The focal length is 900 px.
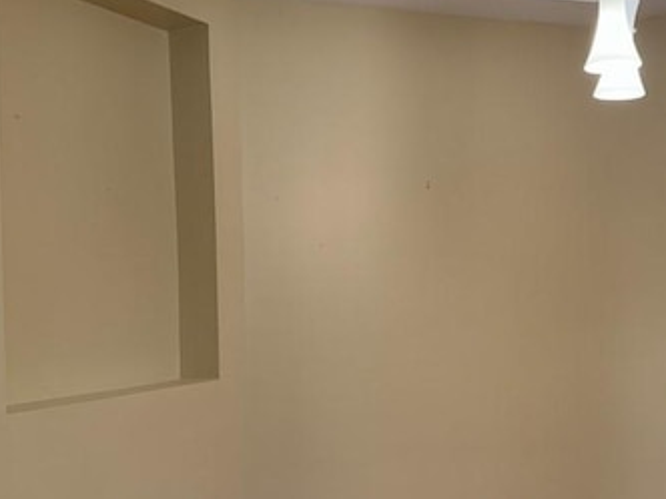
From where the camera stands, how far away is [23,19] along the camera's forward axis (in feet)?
8.67

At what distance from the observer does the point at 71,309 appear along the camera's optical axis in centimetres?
273

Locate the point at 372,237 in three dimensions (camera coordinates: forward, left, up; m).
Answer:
(3.17, -0.14, 0.04)

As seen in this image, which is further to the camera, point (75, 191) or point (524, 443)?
point (524, 443)

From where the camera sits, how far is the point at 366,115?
319 cm

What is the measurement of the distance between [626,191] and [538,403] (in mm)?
868

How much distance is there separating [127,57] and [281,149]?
1.84ft

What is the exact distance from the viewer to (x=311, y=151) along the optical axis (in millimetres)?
3145

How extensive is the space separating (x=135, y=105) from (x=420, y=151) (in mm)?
971

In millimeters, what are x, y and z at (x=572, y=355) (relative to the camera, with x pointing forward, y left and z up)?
(3308, -906, -401)

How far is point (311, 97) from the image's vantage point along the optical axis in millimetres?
3150

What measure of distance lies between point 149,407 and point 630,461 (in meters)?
1.78

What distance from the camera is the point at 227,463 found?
296cm

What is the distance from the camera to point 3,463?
2.28m

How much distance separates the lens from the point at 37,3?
2.68 metres

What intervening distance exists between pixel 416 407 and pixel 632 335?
87 cm

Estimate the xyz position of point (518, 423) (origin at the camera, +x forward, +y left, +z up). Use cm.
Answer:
(325, -69, -65)

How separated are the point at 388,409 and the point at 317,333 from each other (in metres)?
0.37

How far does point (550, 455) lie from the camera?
10.8 ft
